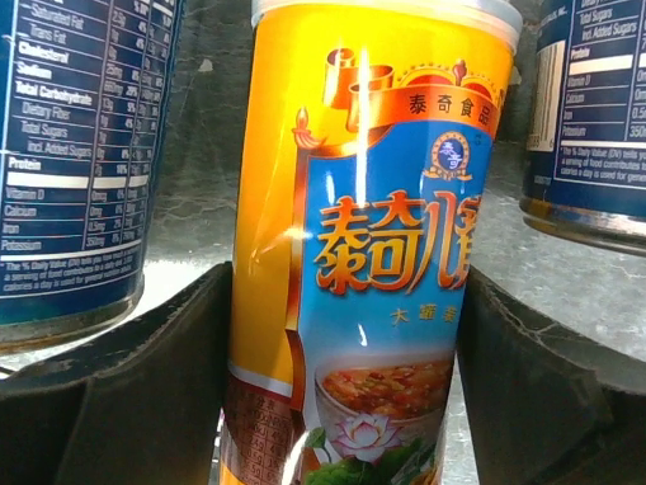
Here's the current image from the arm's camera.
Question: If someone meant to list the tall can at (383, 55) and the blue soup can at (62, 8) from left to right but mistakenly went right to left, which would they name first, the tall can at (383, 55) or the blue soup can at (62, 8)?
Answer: the tall can

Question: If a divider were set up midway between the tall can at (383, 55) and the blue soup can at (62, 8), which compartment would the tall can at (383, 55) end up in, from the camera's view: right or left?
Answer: right

